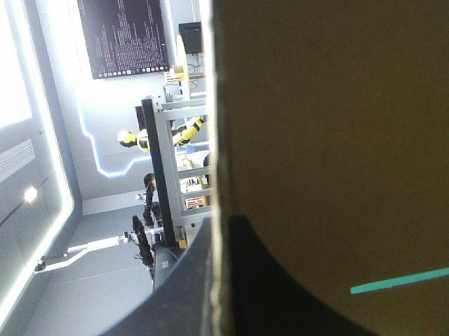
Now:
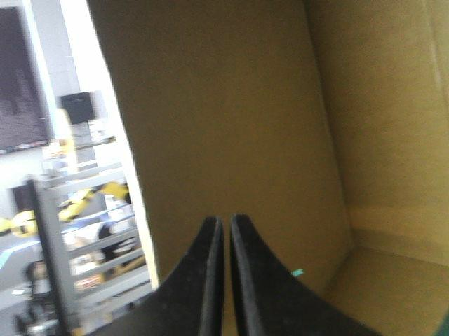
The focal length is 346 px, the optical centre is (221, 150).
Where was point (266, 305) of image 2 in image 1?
on the gripper
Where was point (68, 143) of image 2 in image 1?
[183, 71]
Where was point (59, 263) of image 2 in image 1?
[167, 180]
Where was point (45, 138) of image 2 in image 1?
[165, 64]
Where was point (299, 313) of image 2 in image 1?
on the gripper
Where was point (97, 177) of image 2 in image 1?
[206, 105]
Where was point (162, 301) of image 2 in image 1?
on the gripper
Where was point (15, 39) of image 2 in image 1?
out of view
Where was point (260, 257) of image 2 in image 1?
on the gripper
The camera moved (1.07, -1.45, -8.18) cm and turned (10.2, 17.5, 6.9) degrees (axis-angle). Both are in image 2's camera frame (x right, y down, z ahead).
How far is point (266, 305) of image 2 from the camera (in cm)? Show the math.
Match in image 1: it moves with the camera, so can't triangulate
Depth by eye ≈ 6.7 cm
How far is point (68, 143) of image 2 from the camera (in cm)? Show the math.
Match in image 1: (183, 71)
Lens distortion: small
Without the rotation = (183, 71) rotated by (-10.2, -17.5, -6.9) degrees = (65, 142)
Shift in x = 65 - 68 = -3 px, too small to triangulate
Depth by eye ≈ 321.0 cm
